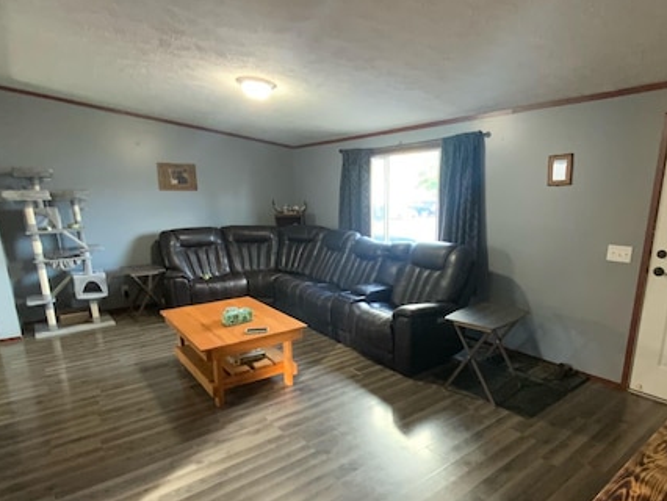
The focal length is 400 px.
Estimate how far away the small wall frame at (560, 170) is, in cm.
307.2
